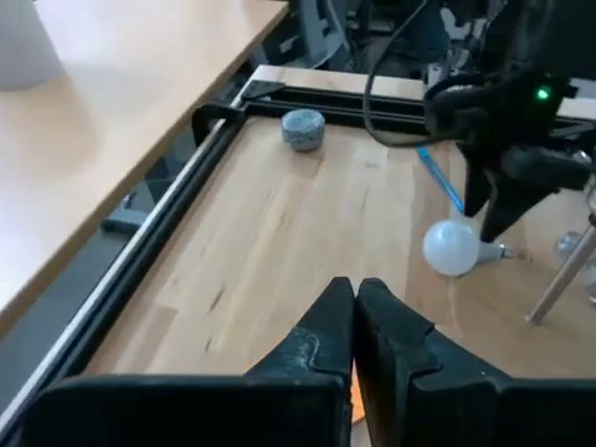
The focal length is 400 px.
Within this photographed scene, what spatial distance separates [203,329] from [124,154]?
373 mm

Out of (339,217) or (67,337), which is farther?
(339,217)

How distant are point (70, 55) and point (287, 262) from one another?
0.80 meters

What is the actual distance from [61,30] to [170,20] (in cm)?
26.6

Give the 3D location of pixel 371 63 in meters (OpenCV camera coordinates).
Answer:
(0.465, -0.999, 2.503)

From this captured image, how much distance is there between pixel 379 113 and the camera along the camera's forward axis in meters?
0.62

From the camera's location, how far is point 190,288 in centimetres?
42.6

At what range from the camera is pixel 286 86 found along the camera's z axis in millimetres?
681

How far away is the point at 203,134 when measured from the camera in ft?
2.09

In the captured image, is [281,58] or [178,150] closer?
[178,150]

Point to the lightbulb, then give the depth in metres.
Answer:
(453,246), 0.405 metres

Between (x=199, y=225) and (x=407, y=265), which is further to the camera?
(x=199, y=225)

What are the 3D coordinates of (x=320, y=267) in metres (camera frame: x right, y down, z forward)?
(0.025, 0.048, 0.436)

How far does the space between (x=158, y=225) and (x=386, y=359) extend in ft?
1.45

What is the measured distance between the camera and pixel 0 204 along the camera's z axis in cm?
56.8

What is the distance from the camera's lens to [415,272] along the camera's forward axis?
426 millimetres

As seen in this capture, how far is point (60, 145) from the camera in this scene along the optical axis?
2.183 ft

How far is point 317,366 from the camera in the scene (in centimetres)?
6.0
